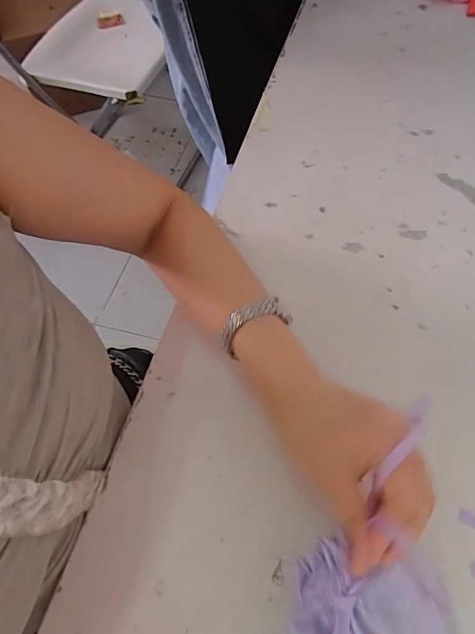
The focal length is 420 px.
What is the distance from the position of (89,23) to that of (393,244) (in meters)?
1.185

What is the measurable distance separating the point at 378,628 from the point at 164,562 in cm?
15.2

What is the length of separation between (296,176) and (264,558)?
14.08 inches

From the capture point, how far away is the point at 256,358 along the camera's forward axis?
0.311 meters

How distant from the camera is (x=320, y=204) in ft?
1.420

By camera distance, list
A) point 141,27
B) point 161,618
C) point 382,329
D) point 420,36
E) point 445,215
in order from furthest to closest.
1. point 141,27
2. point 420,36
3. point 445,215
4. point 382,329
5. point 161,618

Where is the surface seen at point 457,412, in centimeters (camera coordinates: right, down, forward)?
(18.5, 7.8, 33.8)

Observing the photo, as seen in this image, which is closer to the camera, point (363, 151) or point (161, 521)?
point (161, 521)

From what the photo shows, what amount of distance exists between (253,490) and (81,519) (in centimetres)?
12.6

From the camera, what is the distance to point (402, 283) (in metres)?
0.386

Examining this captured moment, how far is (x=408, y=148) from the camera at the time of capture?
1.485ft

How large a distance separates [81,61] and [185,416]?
4.147ft

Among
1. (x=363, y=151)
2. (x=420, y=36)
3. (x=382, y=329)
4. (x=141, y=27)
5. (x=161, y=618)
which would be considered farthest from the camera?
(x=141, y=27)

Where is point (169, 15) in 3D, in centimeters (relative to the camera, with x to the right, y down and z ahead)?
(-9.1, -41.3, 56.1)

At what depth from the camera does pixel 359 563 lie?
250mm

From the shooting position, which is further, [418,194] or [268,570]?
[418,194]

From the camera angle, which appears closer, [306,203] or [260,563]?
[260,563]

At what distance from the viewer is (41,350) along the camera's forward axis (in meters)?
0.255

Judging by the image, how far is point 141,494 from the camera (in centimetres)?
34.5

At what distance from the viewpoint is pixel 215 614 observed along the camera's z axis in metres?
0.307

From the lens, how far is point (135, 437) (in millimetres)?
361

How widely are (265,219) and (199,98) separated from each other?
0.365 meters

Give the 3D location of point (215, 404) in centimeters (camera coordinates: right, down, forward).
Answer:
(-1.5, 7.0, 35.8)
